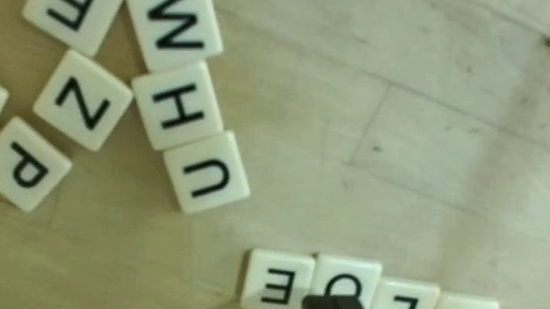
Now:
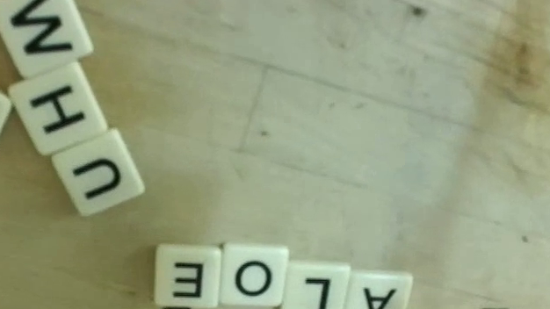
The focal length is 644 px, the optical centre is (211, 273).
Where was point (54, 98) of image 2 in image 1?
[176, 95]
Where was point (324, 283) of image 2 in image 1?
[412, 301]
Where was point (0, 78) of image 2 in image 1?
[125, 70]
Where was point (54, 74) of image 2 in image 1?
[180, 71]
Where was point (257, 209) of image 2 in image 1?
[357, 223]
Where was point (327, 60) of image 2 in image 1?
[451, 82]
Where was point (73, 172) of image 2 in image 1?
[183, 170]
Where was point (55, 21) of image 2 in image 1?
[192, 19]
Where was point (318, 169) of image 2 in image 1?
[423, 189]
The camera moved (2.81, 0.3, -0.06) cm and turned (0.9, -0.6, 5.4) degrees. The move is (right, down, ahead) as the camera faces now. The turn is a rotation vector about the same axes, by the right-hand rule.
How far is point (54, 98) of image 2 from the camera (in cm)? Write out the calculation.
Same point in image 1: (176, 95)
Lens distortion: small
Without the rotation = (176, 95) rotated by (-0.9, 0.6, -5.4) degrees = (167, 110)
Parallax in x = 167 - 54 = 113 px
Pixels from centre = 167 - 211 = -44 px
Depth = (focal length * move right - pixels from centre * move ahead) / parallax = (644 * 2.81 - (-44) * (-0.06)) / 113 = (1809.64 - 2.64) / 113 = 1807 / 113 = 16.0 cm
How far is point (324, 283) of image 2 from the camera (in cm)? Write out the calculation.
Same point in image 1: (412, 301)
Lens distortion: small
Without the rotation = (412, 301) rotated by (-0.9, 0.6, -5.4) degrees = (422, 292)
Parallax in x = 422 - 324 = 98 px
Pixels from centre = 422 - 211 = 211 px
Depth = (focal length * move right - pixels from centre * move ahead) / parallax = (644 * 2.81 - 211 * (-0.06)) / 98 = (1809.64 - (-12.66)) / 98 = 1822.3 / 98 = 18.6 cm
